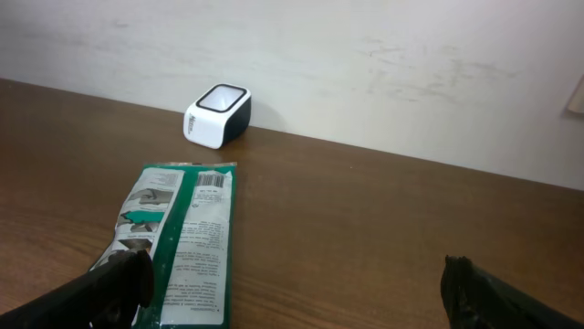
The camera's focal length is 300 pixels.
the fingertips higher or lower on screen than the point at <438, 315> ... higher
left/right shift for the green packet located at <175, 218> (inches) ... 5.2 left
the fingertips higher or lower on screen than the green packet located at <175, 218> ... lower
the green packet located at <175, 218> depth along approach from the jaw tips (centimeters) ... 20.7
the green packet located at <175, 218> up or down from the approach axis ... down
